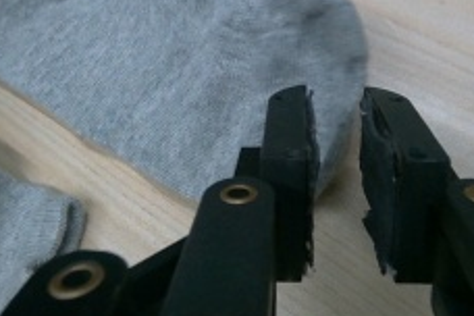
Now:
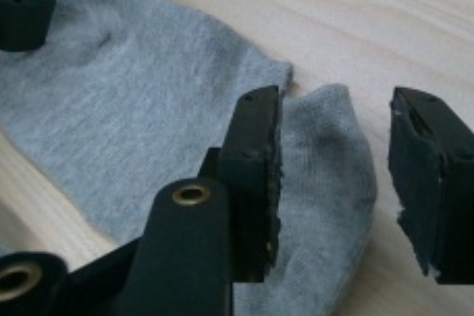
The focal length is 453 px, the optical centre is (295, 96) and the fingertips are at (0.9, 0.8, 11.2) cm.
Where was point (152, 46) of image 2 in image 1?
out of view
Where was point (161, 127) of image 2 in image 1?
[146, 42]
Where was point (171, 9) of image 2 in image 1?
out of view
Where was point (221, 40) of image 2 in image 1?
out of view
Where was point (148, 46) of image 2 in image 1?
out of view
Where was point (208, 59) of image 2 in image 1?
out of view
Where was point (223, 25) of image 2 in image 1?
out of view
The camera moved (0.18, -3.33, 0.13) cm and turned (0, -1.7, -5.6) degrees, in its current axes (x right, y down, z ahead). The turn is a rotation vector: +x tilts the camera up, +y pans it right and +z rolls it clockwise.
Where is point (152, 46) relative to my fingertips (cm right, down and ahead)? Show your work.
In image 1: out of view, so can't triangulate
Depth by eye ~ 16.8 cm
Right of the camera = (x - centre x) * depth / focal length = (152 - 295) * 16.8 / 453 = -5.3 cm
Down from the camera = (y - centre y) * depth / focal length = (46 - 96) * 16.8 / 453 = -1.9 cm
From the fingertips = (right, down, depth) - fingertips = (-5.3, -1.9, 16.8) - (0.9, 0.8, 11.2) = (-6.2, -2.7, 5.6) cm
Between the fingers? no
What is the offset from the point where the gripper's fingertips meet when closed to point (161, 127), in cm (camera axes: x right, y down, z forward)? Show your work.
In image 1: (146, 42)
Lens distortion: small
With the camera's turn undone = (146, 42) rotated by (0, 1.7, 5.6) degrees = (167, 29)
Parallax in y = 29 - 127 = -98 px
Pixels from centre = 29 - 96 = -67 px
Depth = (focal length * move down - pixels from centre * move ahead) / parallax = (453 * (-3.33) - (-67) * 0.13) / (-98) = (-1508.49 - (-8.71)) / (-98) = -1499.78 / (-98) = 15.3 cm
Right of the camera = (x - centre x) * depth / focal length = (161 - 295) * 15.3 / 453 = -4.5 cm
Down from the camera = (y - centre y) * depth / focal length = (127 - 96) * 15.3 / 453 = 1.0 cm
From the fingertips = (right, down, depth) - fingertips = (-4.5, 1.0, 15.3) - (0.9, 0.8, 11.2) = (-5.4, 0.2, 4.1) cm
Between the fingers? no
